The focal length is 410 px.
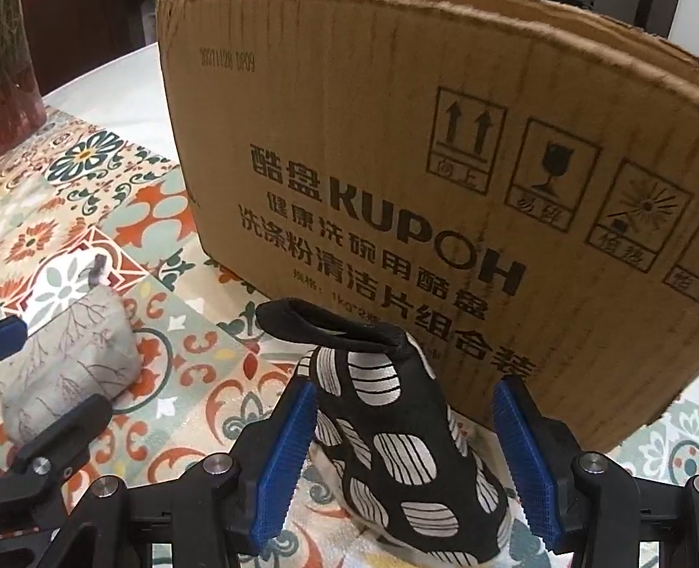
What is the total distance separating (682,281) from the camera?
0.068 m

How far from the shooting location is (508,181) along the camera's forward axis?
0.277ft

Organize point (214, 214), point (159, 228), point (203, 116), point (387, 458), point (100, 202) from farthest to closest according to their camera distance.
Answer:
point (100, 202) > point (159, 228) > point (214, 214) > point (203, 116) > point (387, 458)

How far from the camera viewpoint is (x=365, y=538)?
0.442 feet

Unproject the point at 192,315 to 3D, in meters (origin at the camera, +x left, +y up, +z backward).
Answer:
(0.086, -0.017, -0.209)

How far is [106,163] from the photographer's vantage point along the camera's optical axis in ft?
1.080

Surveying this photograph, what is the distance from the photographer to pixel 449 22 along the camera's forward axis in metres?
0.069

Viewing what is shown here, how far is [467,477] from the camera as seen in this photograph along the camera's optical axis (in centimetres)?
9.9

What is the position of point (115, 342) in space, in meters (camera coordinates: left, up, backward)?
(0.111, -0.027, -0.167)

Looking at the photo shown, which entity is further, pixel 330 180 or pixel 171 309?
pixel 171 309

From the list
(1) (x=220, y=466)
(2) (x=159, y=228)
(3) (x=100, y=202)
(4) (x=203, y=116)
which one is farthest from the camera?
(3) (x=100, y=202)

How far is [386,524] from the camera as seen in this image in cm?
11.4

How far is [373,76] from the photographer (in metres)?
0.089

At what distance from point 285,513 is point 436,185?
0.289 feet

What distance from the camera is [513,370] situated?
12.2 centimetres

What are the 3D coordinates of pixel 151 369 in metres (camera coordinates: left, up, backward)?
(0.101, -0.042, -0.186)

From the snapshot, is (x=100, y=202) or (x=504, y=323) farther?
(x=100, y=202)

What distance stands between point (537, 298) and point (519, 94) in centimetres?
5.4

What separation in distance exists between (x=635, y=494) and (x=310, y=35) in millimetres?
130

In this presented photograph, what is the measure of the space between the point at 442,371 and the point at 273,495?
88 millimetres

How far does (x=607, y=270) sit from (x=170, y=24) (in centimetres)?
17.0

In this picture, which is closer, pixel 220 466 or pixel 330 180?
pixel 220 466

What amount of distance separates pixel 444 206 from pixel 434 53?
0.039 m
